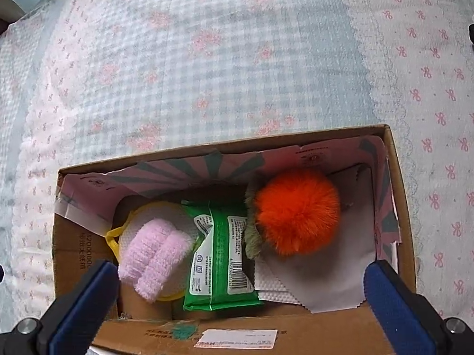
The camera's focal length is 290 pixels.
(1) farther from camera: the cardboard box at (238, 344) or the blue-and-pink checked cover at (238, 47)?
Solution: The blue-and-pink checked cover, I'd say.
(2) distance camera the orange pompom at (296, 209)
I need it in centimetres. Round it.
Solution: 23cm, roughly.
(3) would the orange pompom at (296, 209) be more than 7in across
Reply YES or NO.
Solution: NO
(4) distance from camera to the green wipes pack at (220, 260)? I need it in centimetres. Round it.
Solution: Depth: 26cm.
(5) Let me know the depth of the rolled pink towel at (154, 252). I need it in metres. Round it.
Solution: The camera is 0.26m from the rolled pink towel at (154, 252).
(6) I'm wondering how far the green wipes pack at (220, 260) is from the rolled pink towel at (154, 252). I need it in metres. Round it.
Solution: 0.06m
